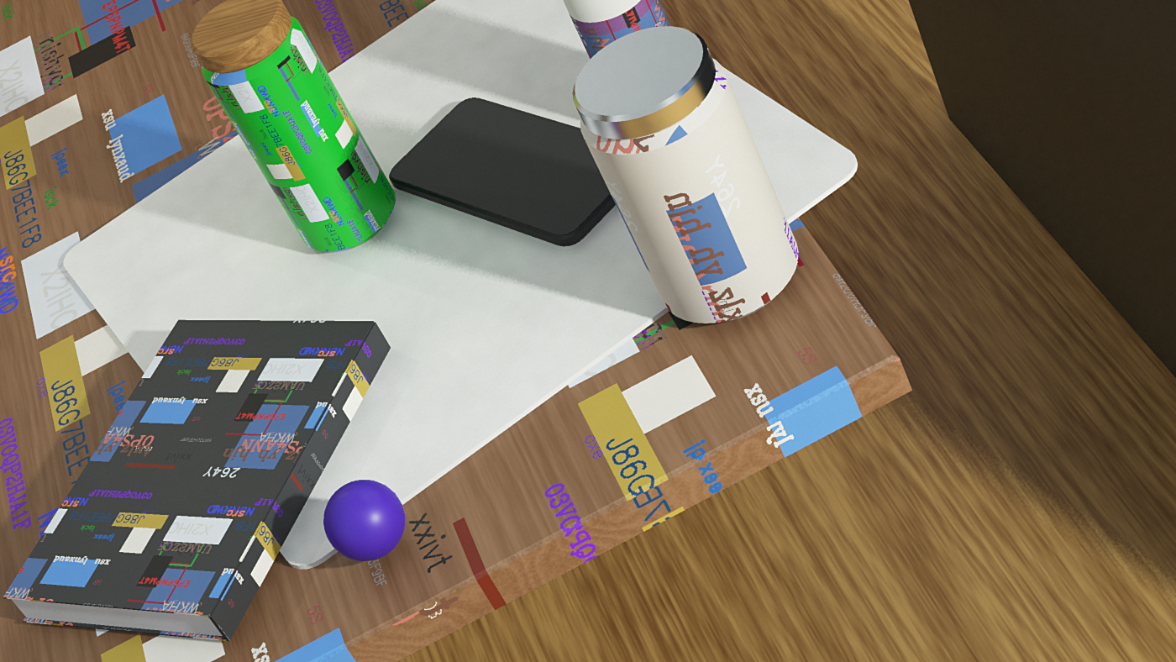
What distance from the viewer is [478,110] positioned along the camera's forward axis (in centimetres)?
136.1

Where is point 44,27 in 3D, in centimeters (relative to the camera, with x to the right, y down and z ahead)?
(-39.3, -22.0, 166.3)

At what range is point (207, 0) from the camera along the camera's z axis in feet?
5.26

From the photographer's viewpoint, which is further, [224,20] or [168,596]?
[224,20]

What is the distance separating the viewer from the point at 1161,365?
201.8 centimetres

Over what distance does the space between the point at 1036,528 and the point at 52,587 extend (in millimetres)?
1007

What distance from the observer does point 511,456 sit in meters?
1.15

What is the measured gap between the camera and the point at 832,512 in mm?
2038

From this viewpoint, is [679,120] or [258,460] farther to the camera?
[258,460]

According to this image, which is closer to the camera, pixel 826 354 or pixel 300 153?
pixel 826 354

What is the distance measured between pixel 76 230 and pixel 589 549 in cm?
49.9

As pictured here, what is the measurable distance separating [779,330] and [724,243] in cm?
5.8

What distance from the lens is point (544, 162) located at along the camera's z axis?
1300mm

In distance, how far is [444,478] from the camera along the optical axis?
1.16 metres

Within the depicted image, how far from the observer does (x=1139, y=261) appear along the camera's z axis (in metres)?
1.92

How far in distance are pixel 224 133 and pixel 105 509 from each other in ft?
1.14

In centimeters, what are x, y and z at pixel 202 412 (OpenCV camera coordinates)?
(-20.7, 4.4, 123.0)
